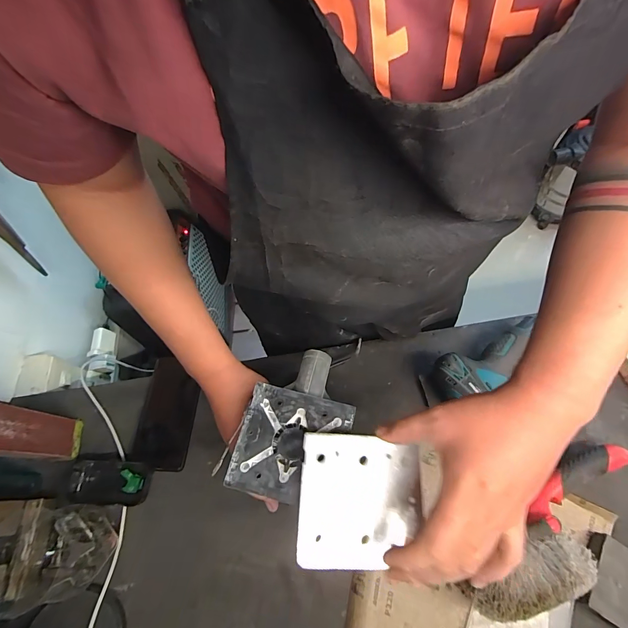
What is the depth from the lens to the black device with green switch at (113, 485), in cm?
45.9
